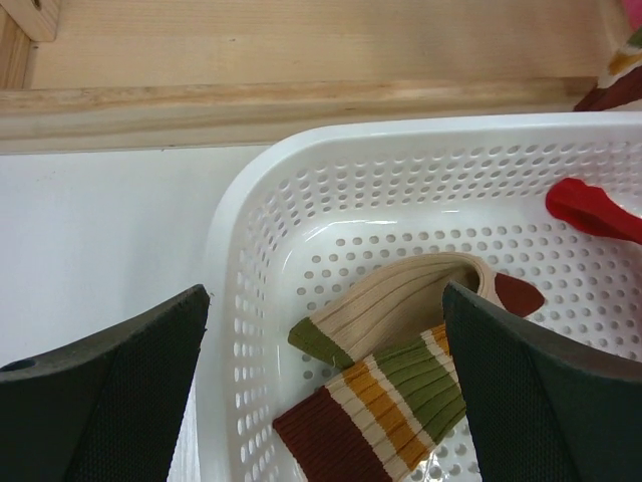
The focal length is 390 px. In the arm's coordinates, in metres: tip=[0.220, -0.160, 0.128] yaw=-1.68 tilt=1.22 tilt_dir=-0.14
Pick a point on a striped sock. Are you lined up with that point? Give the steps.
Striped sock: at (377, 419)
Spot straight below the gripper: (307, 325)
Offset right in the picture ~ 0.044 m
Offset up in the picture ~ -0.054 m
Picture right, in the arm's axes = (cos(yaw), sin(yaw)) = (cos(-1.68), sin(-1.68)) = (-0.109, -0.994)
Picture up, in the arm's axes = (-sin(yaw), cos(yaw)) = (0.994, -0.109)
Move = offset right * picture right + offset up * picture up = 0.044 * (-0.109, -0.994) + (-0.054) * (0.994, -0.109) = (-0.058, -0.038) m
Target = tip + move = (0.220, -0.160) + (-0.058, -0.038) = (0.162, -0.198) m
Distance to move = sqrt((-0.058)**2 + (-0.038)**2) = 0.069 m
Lined up (within 0.02 m)? 0.069 >= 0.02, so no
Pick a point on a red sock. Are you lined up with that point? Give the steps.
Red sock: at (576, 203)
Spot straight below the gripper: (307, 325)
Offset right in the picture ~ 0.176 m
Offset up in the picture ~ 0.080 m
Picture right, in the arm's axes = (cos(yaw), sin(yaw)) = (cos(-1.68), sin(-1.68)) = (-0.109, -0.994)
Picture up, in the arm's axes = (-sin(yaw), cos(yaw)) = (0.994, -0.109)
Move = offset right * picture right + offset up * picture up = 0.176 * (-0.109, -0.994) + 0.080 * (0.994, -0.109) = (0.060, -0.184) m
Target = tip + move = (0.220, -0.160) + (0.060, -0.184) = (0.280, -0.344) m
Distance to move = sqrt(0.060**2 + (-0.184)**2) = 0.194 m
Lined up (within 0.02 m)? 0.194 >= 0.02, so no
